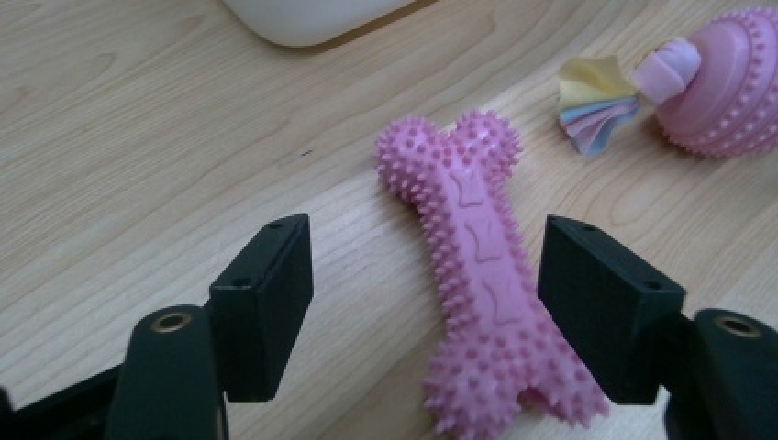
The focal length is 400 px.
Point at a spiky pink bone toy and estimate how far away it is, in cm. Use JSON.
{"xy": [507, 358], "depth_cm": 11.5}
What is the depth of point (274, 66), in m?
0.205
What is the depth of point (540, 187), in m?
0.175
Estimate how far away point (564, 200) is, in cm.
17.3
